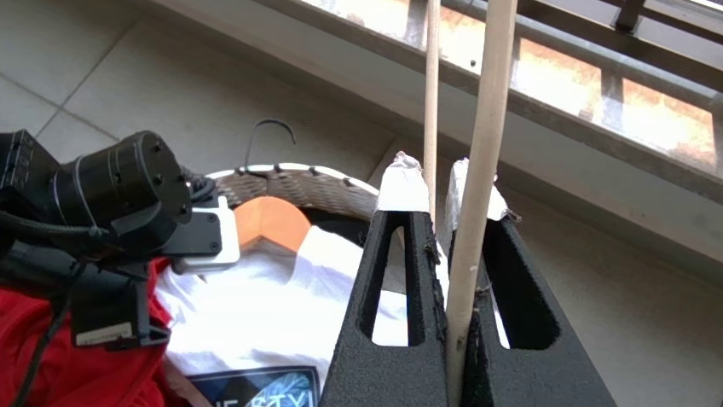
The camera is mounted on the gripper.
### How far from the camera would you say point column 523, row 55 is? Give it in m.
Approx. 0.624 metres

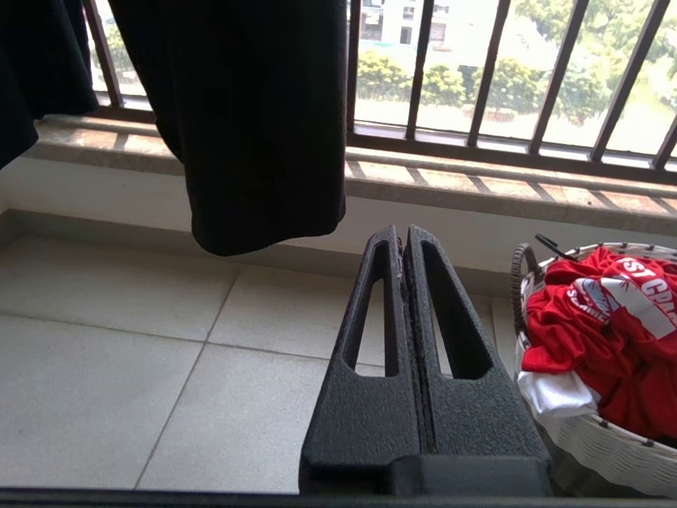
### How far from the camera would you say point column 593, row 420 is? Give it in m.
Approx. 0.485 metres

